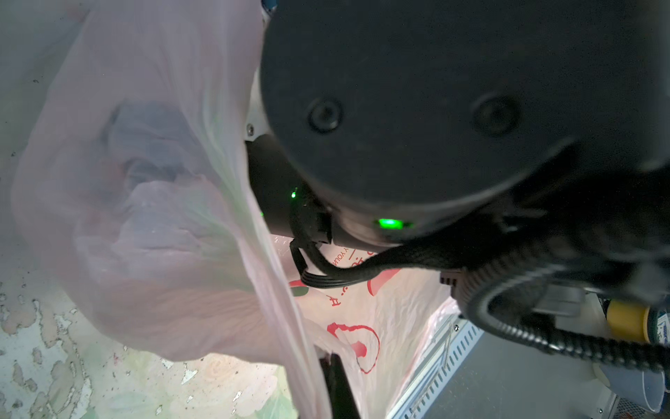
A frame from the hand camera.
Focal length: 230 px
| point x=71, y=35 observed depth | 21 cm. |
| point x=491, y=405 minus point x=248, y=393 depth | 15 cm. |
| distance point x=229, y=404 to point x=71, y=35 | 37 cm. |
| distance camera to point x=229, y=404 | 25 cm. |
| point x=153, y=371 depth | 23 cm. |
| point x=481, y=399 depth estimate | 40 cm. |
| distance from point x=470, y=388 to point x=491, y=405 | 7 cm. |
